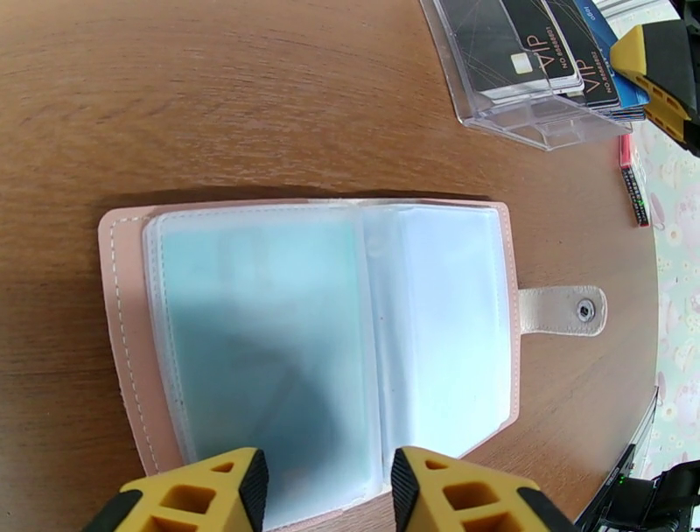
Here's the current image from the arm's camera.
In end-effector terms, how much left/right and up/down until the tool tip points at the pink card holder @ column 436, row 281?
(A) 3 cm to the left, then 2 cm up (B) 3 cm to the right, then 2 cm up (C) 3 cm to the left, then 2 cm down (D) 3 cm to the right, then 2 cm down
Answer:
B
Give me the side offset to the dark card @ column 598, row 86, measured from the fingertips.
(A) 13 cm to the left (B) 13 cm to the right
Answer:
B
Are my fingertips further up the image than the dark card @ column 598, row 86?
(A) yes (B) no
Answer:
B
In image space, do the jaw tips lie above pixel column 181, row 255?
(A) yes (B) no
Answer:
B
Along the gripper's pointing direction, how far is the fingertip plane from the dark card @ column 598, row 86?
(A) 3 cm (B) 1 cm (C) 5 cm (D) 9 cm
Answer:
D
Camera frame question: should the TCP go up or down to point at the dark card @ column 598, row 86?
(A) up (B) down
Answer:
A
